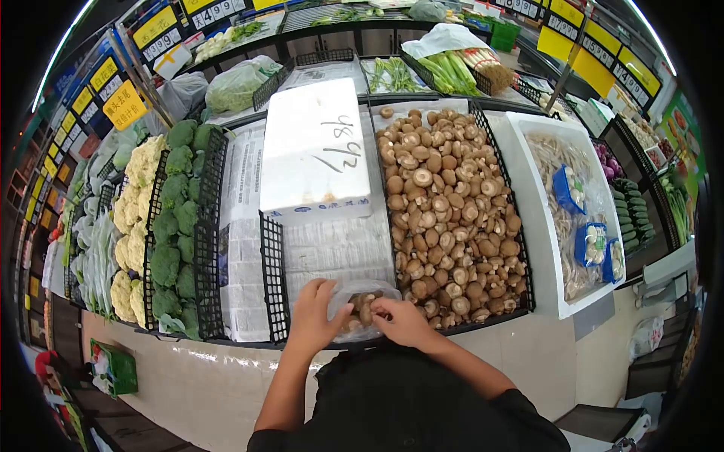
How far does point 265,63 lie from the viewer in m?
0.965

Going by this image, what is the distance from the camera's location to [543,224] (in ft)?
1.484

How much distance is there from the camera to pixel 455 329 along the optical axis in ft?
1.771

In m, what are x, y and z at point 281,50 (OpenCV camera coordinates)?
(-0.937, -2.214, 2.068)

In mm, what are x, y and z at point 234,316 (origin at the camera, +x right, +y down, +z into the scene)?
(-356, 240, 568)

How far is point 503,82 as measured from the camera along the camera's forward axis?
0.793 metres

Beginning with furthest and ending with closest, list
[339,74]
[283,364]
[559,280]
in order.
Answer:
[339,74], [559,280], [283,364]

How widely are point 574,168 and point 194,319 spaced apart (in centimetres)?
129.0

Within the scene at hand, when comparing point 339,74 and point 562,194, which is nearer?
point 562,194

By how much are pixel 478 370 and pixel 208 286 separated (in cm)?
75.1

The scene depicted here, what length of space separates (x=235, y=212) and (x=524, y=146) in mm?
892

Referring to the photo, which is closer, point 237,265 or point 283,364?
point 283,364

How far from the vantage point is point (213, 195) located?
69.2cm

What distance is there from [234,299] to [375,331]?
1.360ft

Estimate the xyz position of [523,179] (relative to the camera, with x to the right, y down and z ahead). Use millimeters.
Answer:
(457, -149, 517)

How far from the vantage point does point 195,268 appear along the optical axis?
22.17 inches

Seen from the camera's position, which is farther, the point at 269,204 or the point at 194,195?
the point at 194,195

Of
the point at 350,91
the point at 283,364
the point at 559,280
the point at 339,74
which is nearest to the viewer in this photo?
the point at 283,364

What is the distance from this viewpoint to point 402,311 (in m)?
0.422

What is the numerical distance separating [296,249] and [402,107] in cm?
63.7

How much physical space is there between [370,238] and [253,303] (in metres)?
0.389

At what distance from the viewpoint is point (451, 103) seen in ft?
2.412

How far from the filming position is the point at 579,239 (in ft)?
1.475
